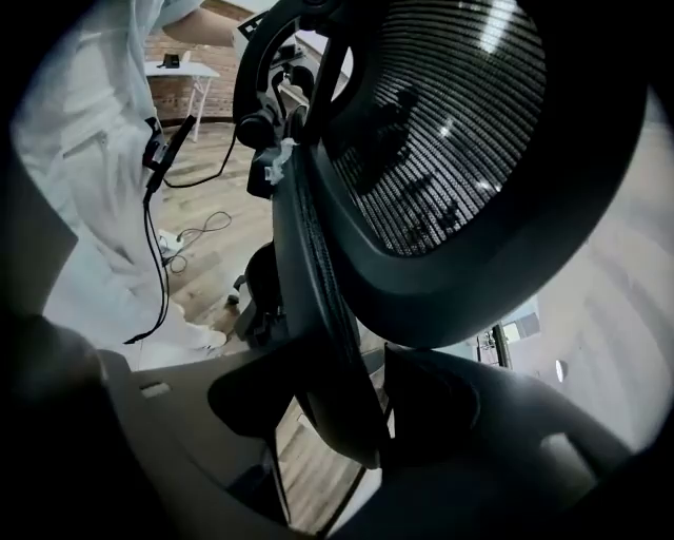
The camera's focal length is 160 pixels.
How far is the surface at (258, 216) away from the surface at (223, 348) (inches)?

41.4

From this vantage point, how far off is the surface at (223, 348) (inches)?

28.6

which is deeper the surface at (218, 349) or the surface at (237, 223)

surface at (237, 223)

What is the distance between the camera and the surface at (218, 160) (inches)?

47.5

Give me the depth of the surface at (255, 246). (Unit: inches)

44.6

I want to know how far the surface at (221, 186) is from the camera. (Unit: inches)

44.9

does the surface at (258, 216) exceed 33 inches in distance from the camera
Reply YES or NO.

YES

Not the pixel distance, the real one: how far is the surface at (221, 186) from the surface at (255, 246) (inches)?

27.6

